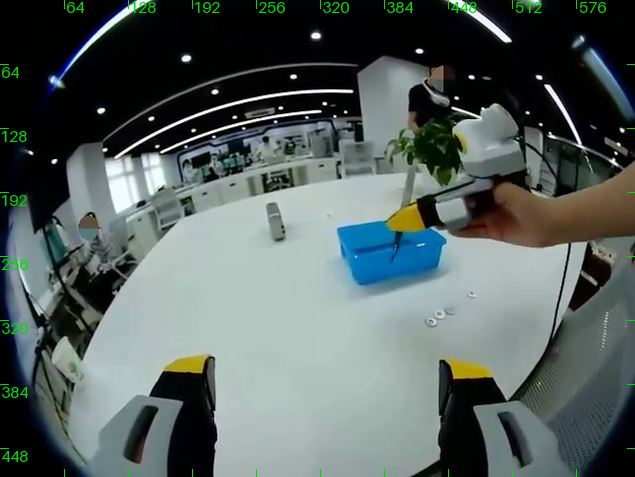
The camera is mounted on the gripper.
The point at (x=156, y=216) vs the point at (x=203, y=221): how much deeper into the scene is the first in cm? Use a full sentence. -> The depth gap between the point at (x=203, y=221) and the farther point at (x=156, y=216) is 131.8cm.
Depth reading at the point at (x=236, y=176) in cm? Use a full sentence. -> From where the picture was taken, the point at (x=236, y=176) is about 231.1cm away.
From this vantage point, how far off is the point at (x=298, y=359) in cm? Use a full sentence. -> Looking through the camera, the point at (x=298, y=359) is about 21.8cm away.
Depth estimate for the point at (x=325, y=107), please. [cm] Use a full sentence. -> The point at (x=325, y=107) appears at a camera distance of 449.9cm.
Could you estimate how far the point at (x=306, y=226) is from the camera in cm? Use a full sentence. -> The camera's distance to the point at (x=306, y=226) comes out to 55.0cm.
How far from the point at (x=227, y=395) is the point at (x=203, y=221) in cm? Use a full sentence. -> Measured point to point, the point at (x=203, y=221) and the point at (x=227, y=395) are 80.3cm apart.
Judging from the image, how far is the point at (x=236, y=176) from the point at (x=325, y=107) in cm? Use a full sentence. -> The estimated distance from the point at (x=325, y=107) to the point at (x=236, y=176) is 385.8cm.
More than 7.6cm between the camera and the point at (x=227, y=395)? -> Yes
